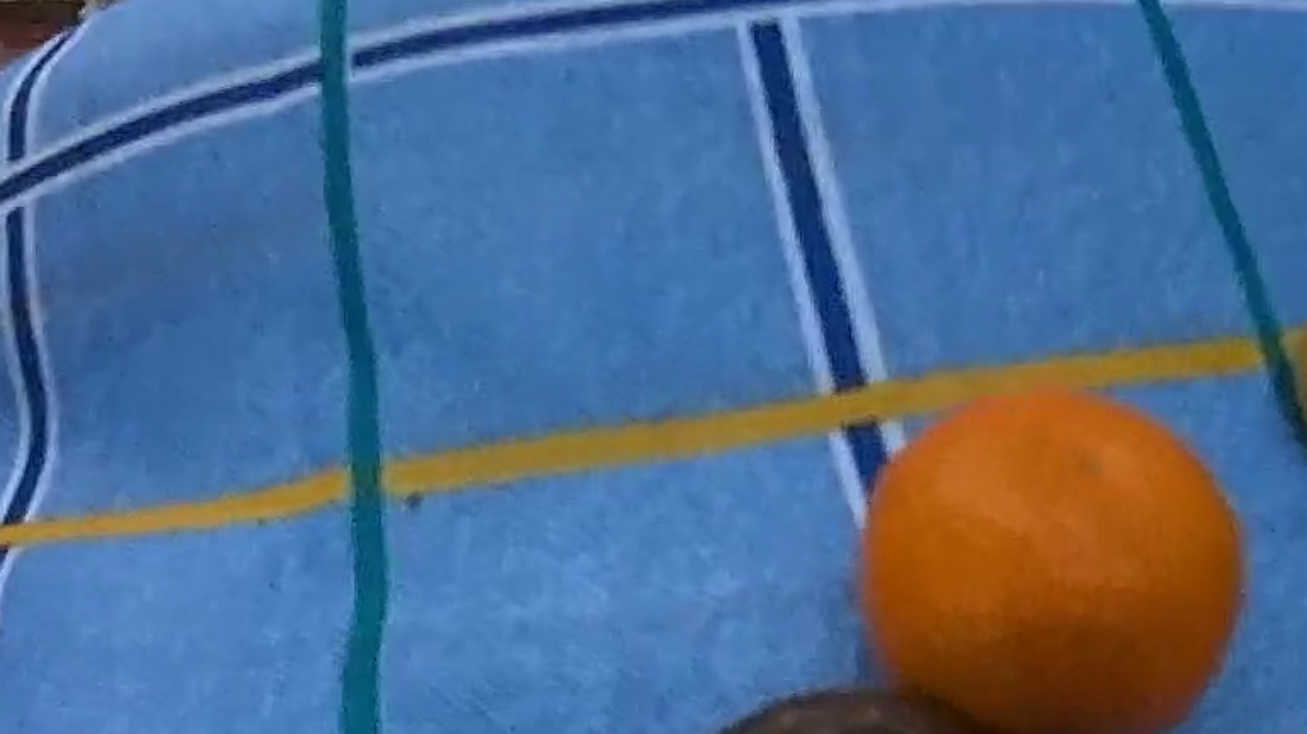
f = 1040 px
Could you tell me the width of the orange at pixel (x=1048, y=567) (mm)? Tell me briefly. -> The orange at pixel (x=1048, y=567) is approximately 45 millimetres in width.
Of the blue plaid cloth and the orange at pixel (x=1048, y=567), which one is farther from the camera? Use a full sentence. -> From the camera's viewpoint, the farther of the orange at pixel (x=1048, y=567) and the blue plaid cloth is the blue plaid cloth.
